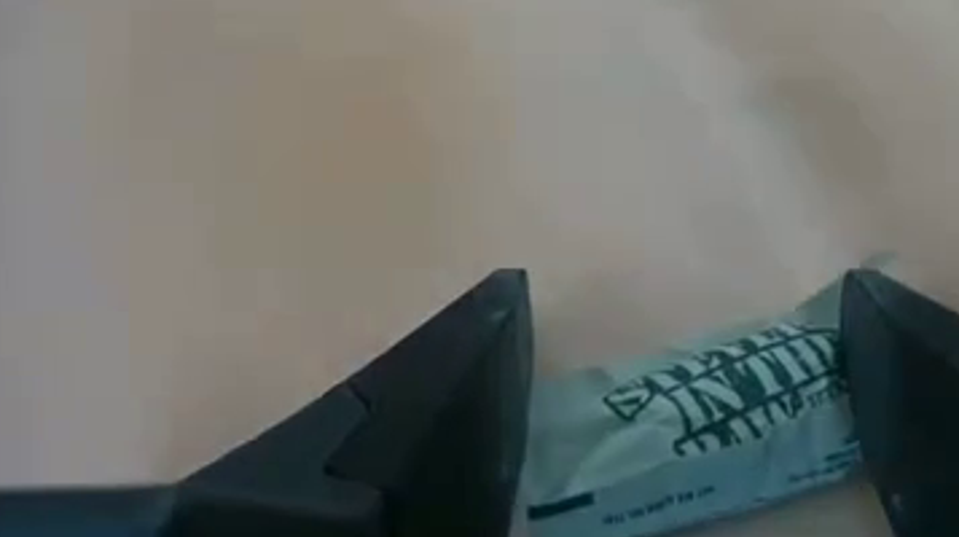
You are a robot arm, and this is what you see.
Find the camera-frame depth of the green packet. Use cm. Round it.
10

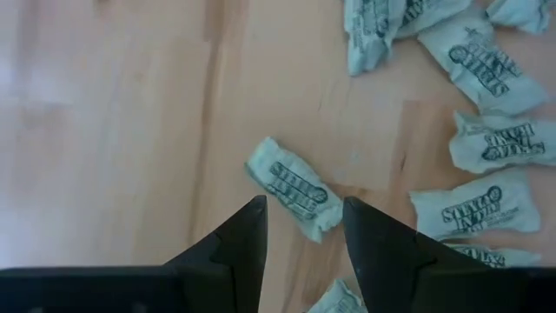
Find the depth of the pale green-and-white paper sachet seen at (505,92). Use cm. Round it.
13

